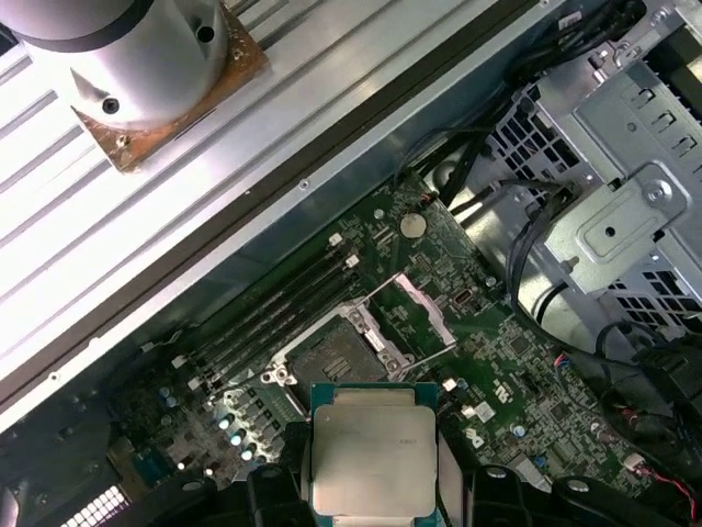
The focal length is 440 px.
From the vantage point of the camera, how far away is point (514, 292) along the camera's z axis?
305mm

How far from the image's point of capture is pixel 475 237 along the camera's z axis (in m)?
0.353

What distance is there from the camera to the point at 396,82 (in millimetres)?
193

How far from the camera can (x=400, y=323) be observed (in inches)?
13.20

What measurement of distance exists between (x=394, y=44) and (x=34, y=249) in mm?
354

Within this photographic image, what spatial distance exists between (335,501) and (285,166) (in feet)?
0.438

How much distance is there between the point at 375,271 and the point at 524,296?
123 millimetres

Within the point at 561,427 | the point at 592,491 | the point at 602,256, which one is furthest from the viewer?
the point at 561,427

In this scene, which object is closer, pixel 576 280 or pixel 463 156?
pixel 576 280

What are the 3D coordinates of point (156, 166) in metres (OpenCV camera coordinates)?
(-0.164, -0.087, 0.369)

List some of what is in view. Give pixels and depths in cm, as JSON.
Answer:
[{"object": "cpu cover", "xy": [429, 306], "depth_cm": 28.1}]

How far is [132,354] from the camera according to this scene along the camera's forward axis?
0.283m

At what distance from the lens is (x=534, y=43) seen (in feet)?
0.876

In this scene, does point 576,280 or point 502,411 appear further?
point 502,411

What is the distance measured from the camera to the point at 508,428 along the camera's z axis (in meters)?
0.329

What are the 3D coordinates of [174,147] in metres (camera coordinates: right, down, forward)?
(-0.148, -0.103, 0.370)

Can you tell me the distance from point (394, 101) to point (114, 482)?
30.1 centimetres

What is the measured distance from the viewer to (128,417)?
332 mm
